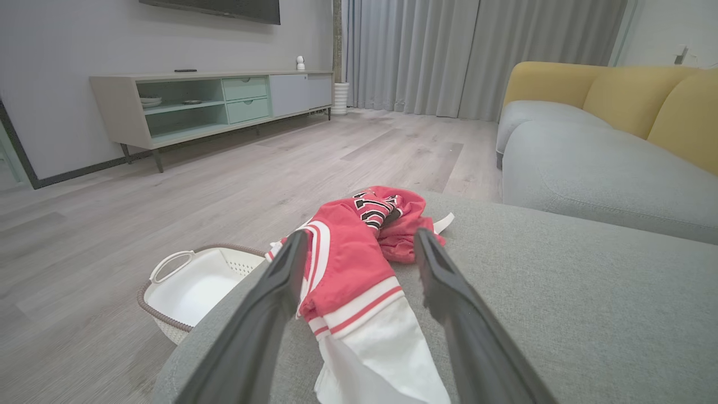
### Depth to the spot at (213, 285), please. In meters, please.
Maybe 0.687m.

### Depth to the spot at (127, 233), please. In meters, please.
Maybe 1.030m.

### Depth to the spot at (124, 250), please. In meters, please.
Maybe 0.933m.

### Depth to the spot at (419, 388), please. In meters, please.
Maybe 0.175m.

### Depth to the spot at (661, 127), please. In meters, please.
Maybe 1.182m.

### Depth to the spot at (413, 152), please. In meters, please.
Maybe 2.095m.

